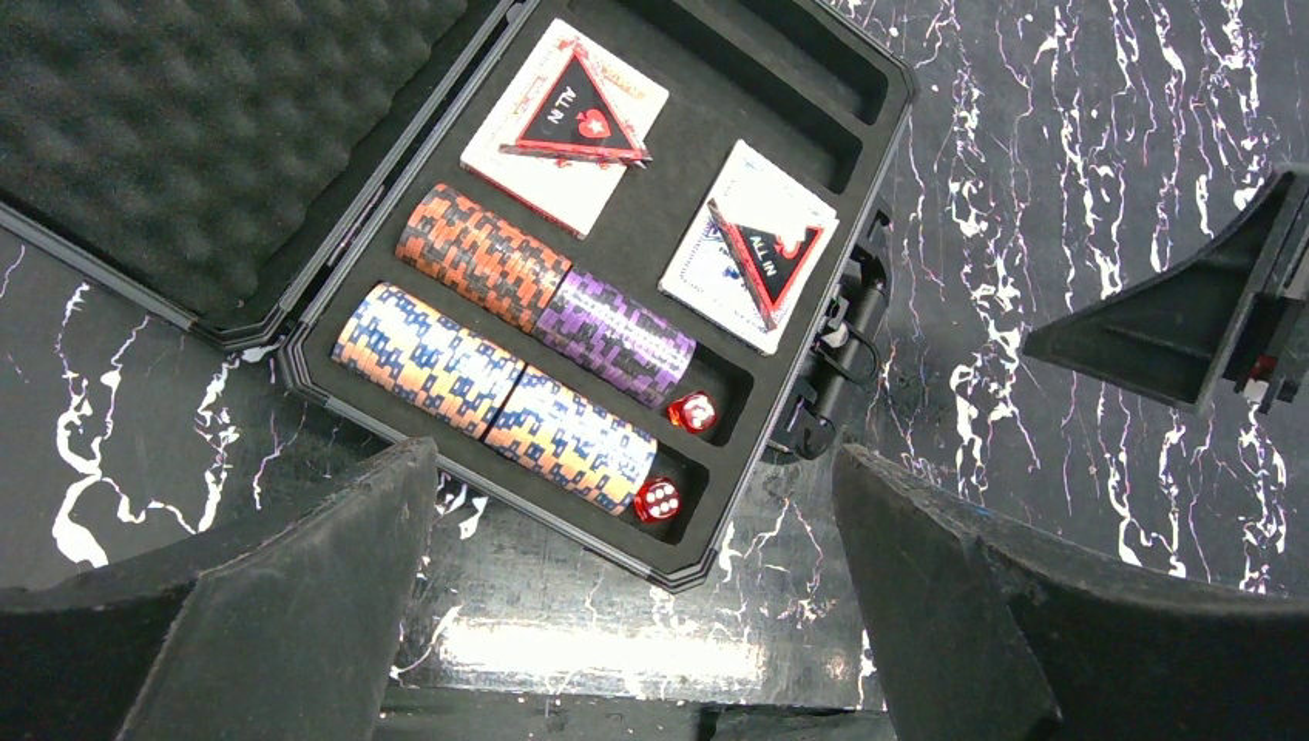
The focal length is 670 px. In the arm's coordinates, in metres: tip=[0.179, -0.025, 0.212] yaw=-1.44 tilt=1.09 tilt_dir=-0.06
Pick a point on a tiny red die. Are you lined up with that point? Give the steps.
Tiny red die: at (656, 502)
Spot straight below the gripper: (524, 475)
Gap right in the picture ≈ 0.063 m
Gap up in the picture ≈ -0.011 m
Picture right, in the arm's axes = (cos(yaw), sin(yaw)) = (cos(-1.44), sin(-1.44)) = (0.130, -0.991)
Picture up, in the arm's axes = (-sin(yaw), cos(yaw)) = (0.991, 0.130)
Move = gap right × picture right + gap up × picture up = 0.063 × (0.130, -0.991) + (-0.011) × (0.991, 0.130) = (-0.003, -0.064) m
New position = tip + move = (0.179, -0.025) + (-0.003, -0.064) = (0.176, -0.089) m
Length of the move = √((-0.003)² + (-0.064)²) = 0.064 m
Lined up (within 0.02 m)? 0.064 ≥ 0.02, so no
